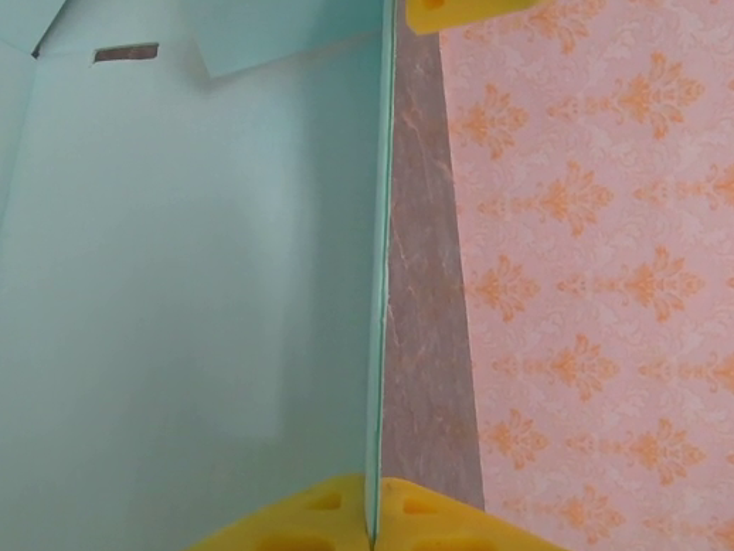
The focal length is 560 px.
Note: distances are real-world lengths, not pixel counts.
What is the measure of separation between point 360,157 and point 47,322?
0.110 m

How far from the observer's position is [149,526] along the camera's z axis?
0.143 metres

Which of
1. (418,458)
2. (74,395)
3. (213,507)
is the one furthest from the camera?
(418,458)

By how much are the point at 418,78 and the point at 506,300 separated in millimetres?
202

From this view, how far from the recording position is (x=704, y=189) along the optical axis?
40.4 cm

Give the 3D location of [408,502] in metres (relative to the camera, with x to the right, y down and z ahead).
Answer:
(0.006, 0.033, 0.080)

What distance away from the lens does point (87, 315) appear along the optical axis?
0.165 metres

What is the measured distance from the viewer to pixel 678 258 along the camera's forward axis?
420 millimetres

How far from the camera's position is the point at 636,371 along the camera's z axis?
450mm

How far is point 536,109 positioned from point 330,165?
1.167 feet

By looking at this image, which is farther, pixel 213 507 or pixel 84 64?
pixel 84 64

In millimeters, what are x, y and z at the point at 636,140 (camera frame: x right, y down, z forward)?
(205, -102, 418)

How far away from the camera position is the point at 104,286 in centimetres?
16.4

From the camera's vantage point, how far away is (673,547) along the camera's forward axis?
1.516 ft

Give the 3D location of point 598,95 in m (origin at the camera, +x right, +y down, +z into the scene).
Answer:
(0.178, -0.138, 0.424)

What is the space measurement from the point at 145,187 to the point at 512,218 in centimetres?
36.0

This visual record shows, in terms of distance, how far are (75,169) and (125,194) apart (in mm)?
20

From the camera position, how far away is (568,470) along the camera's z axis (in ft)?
1.613

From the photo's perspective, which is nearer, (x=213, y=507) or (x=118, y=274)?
(x=213, y=507)

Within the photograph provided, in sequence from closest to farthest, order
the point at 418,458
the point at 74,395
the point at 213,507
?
1. the point at 213,507
2. the point at 74,395
3. the point at 418,458

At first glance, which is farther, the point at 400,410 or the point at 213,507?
the point at 400,410

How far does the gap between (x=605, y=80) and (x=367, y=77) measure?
0.351 m

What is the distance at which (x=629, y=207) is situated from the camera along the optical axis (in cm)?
42.9
